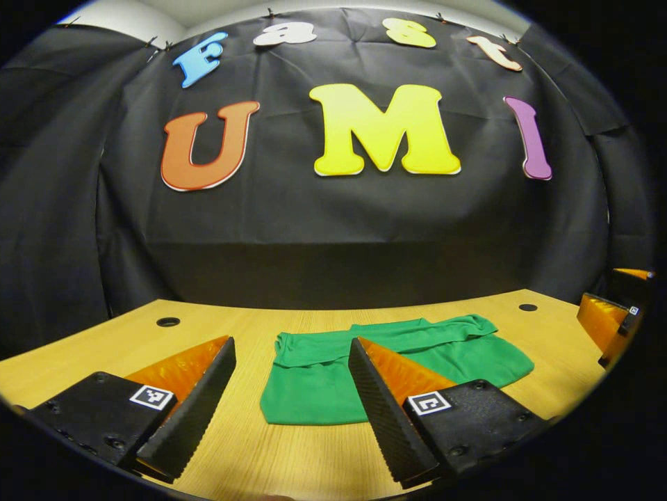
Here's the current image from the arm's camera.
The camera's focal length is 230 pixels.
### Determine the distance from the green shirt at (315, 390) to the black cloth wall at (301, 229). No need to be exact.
0.32 m

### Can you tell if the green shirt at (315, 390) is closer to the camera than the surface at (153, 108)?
yes

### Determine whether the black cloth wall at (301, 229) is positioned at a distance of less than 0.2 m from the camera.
no

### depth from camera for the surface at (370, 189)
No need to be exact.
0.43 m

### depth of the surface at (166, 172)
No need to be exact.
0.40 m

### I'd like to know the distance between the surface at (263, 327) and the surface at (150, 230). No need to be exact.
0.38 m

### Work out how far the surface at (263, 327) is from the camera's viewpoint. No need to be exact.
0.38 m

